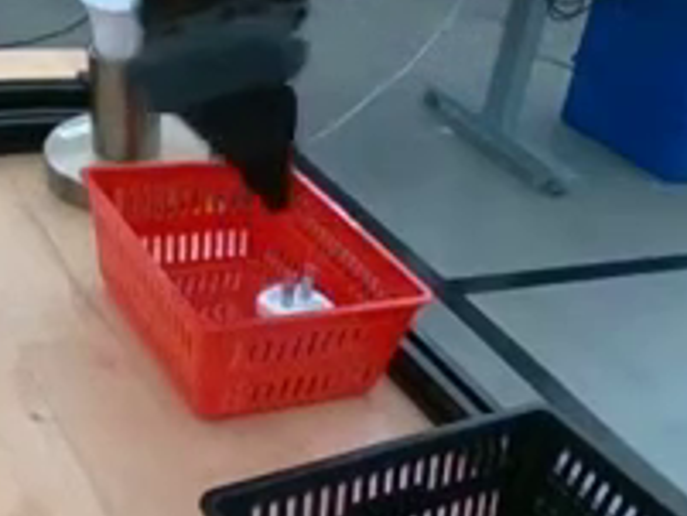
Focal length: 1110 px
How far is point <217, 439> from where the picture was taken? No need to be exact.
46 cm.
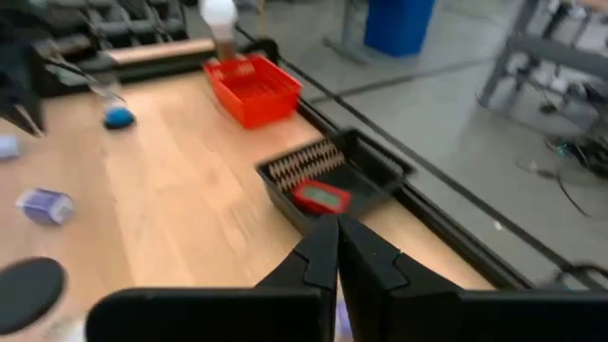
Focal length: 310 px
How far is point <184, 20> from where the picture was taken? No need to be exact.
201 cm.
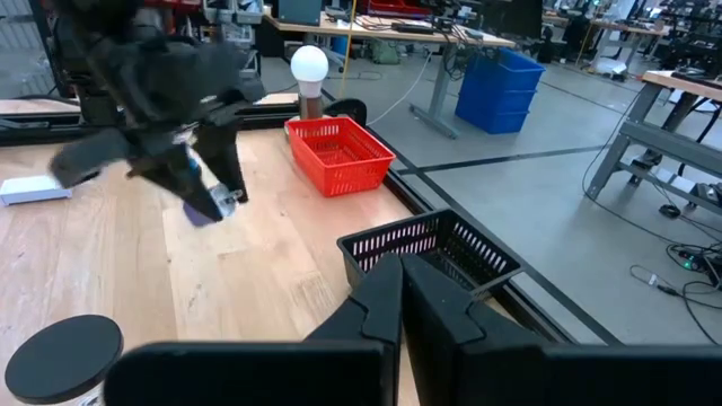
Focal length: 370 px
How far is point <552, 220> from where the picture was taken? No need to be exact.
209 cm.
